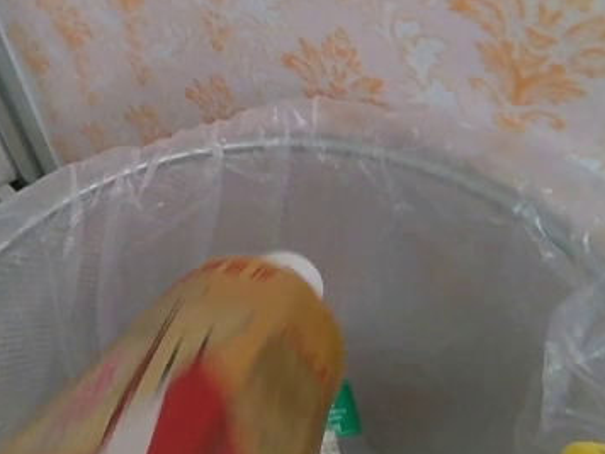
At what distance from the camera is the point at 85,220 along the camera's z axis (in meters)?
0.24

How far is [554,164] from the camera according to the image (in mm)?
227

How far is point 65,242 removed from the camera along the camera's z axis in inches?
9.58

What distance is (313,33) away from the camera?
0.870 feet

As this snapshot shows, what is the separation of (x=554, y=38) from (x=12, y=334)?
0.21 m

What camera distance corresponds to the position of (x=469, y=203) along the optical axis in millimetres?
242

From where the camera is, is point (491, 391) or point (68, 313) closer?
point (68, 313)

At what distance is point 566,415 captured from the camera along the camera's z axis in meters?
0.23

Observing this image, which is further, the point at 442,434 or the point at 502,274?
the point at 442,434

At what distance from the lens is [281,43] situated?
11.09 inches

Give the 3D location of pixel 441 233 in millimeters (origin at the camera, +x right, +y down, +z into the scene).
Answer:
(52, 3, 264)

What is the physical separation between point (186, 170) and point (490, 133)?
111 millimetres

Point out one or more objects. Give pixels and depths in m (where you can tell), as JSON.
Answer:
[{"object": "white cap", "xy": [299, 269]}, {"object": "bin", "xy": [383, 152], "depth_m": 0.247}, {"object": "green label", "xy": [344, 408]}]

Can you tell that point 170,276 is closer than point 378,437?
Yes

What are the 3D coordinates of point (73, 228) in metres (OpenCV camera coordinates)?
(-0.086, 0.001, 0.243)

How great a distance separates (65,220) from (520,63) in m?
0.16

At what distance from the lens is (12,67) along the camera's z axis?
51.4 cm

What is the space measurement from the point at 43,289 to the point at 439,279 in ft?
0.53
